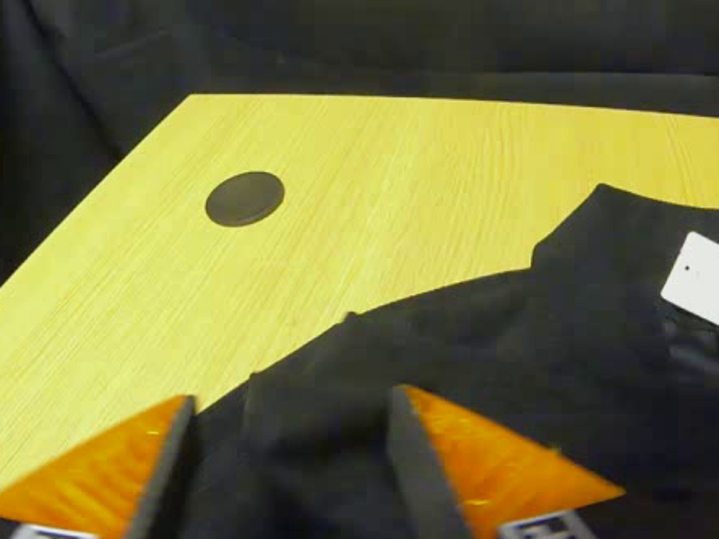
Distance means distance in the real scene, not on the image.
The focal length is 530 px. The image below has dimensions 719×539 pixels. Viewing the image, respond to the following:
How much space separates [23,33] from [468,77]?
54.3 cm

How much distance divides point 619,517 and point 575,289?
0.547ft

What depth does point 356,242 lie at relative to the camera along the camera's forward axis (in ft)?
0.873

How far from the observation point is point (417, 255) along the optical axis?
25.5cm

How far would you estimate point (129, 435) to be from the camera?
114 millimetres

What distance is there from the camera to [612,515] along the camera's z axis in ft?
0.249

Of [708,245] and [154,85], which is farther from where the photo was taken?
[154,85]

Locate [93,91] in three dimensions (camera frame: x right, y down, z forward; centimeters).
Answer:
(-34.4, -26.2, 60.2)

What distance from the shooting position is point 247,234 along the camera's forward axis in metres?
0.282

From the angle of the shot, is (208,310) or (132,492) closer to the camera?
(132,492)

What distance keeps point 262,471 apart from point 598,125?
0.981 feet

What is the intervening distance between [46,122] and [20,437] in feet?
1.848

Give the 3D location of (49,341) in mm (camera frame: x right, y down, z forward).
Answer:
(-157, 46, 241)

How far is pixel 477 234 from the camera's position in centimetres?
25.8

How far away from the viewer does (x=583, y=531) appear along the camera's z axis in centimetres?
7.3

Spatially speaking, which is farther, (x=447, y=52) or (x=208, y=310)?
(x=447, y=52)

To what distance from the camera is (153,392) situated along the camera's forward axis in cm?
21.5

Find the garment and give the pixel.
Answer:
[677,427]
